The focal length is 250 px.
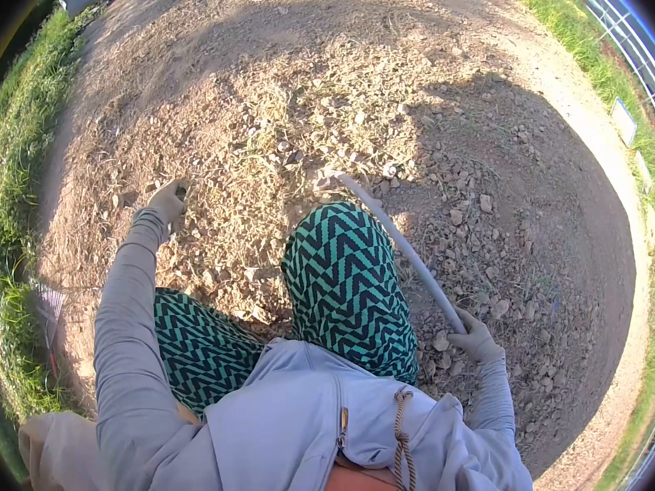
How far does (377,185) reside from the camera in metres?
0.72

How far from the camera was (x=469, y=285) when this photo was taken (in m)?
0.69

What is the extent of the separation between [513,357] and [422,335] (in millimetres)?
425

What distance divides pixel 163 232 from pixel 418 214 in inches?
26.42

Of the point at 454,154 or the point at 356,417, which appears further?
the point at 454,154

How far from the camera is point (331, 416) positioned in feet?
0.65

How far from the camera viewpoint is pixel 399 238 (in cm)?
57.4

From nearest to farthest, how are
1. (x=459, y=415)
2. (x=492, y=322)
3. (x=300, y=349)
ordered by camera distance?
(x=459, y=415)
(x=300, y=349)
(x=492, y=322)

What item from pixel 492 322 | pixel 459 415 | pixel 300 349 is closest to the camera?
pixel 459 415

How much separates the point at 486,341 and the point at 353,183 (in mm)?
512

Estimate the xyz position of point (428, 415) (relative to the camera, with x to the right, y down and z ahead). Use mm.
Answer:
(95, 159, 184)

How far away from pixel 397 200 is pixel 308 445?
69.2 cm

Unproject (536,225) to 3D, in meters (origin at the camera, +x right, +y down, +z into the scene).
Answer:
(0.801, -0.084, 0.723)

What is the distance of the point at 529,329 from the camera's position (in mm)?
680

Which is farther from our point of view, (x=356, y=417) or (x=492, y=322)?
(x=492, y=322)

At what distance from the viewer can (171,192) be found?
1.399 ft

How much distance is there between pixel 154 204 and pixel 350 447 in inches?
19.07

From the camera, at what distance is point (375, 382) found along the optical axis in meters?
0.26

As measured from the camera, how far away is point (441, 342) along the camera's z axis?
65.4 centimetres

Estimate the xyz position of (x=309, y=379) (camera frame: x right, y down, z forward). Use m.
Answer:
(-0.020, 0.147, 0.251)

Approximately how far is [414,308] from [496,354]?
349 mm

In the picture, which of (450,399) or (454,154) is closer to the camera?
(450,399)

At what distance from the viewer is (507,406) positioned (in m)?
0.31
